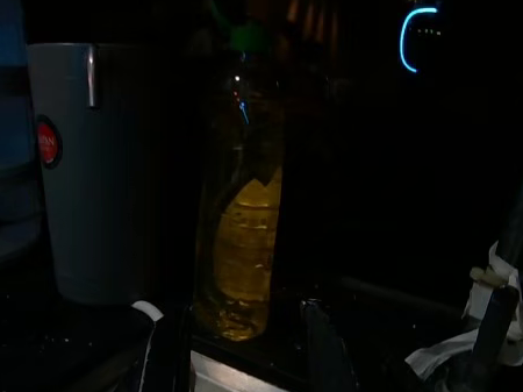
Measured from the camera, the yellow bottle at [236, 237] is 42.1 cm away.
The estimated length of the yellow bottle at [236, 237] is 26.6 cm.
